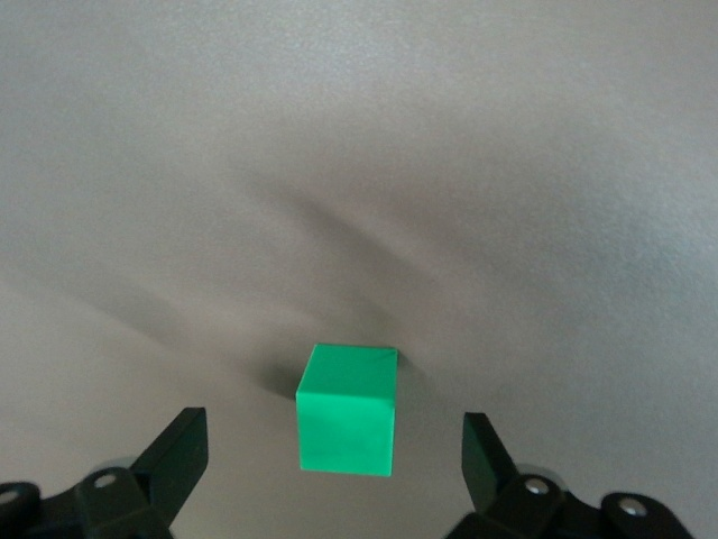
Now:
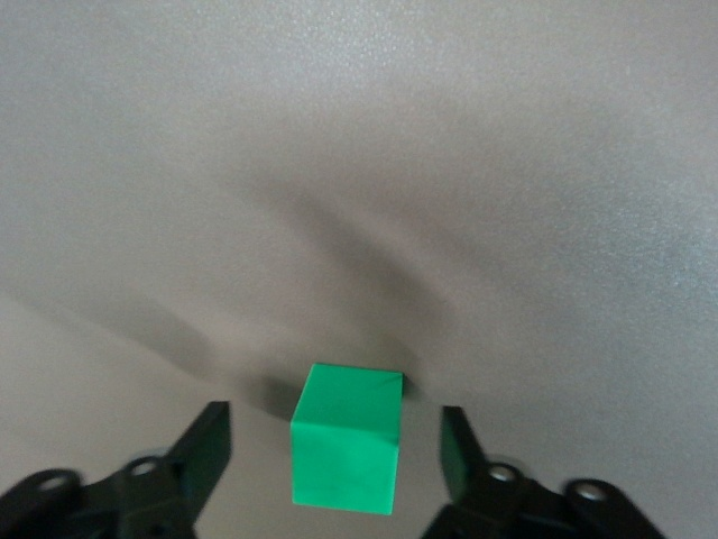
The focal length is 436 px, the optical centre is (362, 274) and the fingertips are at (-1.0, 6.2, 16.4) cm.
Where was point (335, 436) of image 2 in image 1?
[336, 406]
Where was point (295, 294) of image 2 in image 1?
[296, 280]
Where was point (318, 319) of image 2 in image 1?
[317, 302]
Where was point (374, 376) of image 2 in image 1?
[371, 353]
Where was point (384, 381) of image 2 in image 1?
[380, 356]
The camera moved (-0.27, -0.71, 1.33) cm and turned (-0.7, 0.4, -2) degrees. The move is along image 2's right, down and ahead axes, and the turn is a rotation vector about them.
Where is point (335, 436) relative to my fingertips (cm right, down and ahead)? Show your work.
In image 1: (336, 406)
Lens distortion: small
Without the rotation = (336, 406) rotated by (0.7, -0.4, 2) degrees = (329, 399)
Shift in y = 399 − 436 = -37 px
Pixels from centre = 399 − 274 = 125 px
Depth = (focal length × move down − pixels from centre × move ahead) / shift = (436 × (-0.71) − 125 × 1.33) / (-37) = (-309.56 − 166.25) / (-37) = -475.81 / (-37) = 12.9 cm
Right of the camera = (x − centre x) × depth / focal length = (335 − 362) × 12.9 / 436 = -0.8 cm
Down from the camera = (y − centre y) × depth / focal length = (436 − 274) × 12.9 / 436 = 4.8 cm
From the fingertips = (right, down, depth) − fingertips = (-0.8, 4.8, 12.9) − (-1.0, 6.2, 16.4) = (0.2, -1.4, -3.5) cm
Between the fingers? maybe
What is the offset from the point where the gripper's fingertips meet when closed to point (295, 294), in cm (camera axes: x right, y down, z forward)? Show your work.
In image 1: (296, 280)
Lens distortion: small
Without the rotation = (296, 280) rotated by (0.7, -0.4, 2) degrees = (293, 272)
Shift in y = 272 − 294 = -22 px
Pixels from centre = 272 − 274 = -2 px
Depth = (focal length × move down − pixels from centre × move ahead) / shift = (436 × (-0.71) − (-2) × 1.33) / (-22) = (-309.56 − (-2.66)) / (-22) = -306.9 / (-22) = 13.9 cm
Right of the camera = (x − centre x) × depth / focal length = (295 − 362) × 13.9 / 436 = -2.1 cm
Down from the camera = (y − centre y) × depth / focal length = (294 − 274) × 13.9 / 436 = 0.6 cm
From the fingertips = (right, down, depth) − fingertips = (-2.1, 0.6, 13.9) − (-1.0, 6.2, 16.4) = (-1.1, -5.6, -2.5) cm
Between the fingers? no
